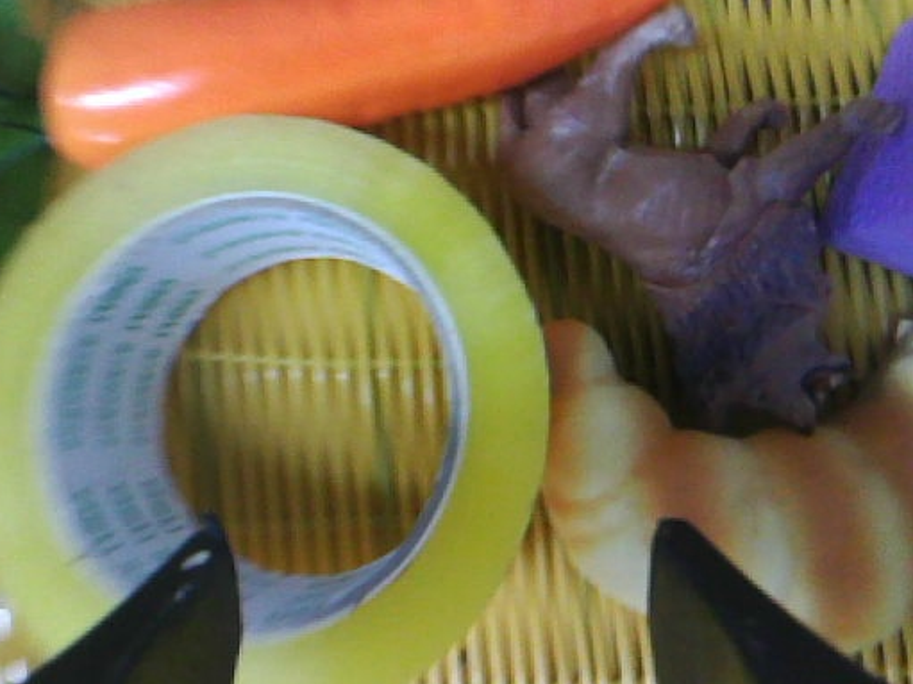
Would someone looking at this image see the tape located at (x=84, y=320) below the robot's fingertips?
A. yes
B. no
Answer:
B
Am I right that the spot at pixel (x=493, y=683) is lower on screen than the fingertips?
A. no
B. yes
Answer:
B
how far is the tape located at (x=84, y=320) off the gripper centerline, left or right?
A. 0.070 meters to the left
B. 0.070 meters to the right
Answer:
A
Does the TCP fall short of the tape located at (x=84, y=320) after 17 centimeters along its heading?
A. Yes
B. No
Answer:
B
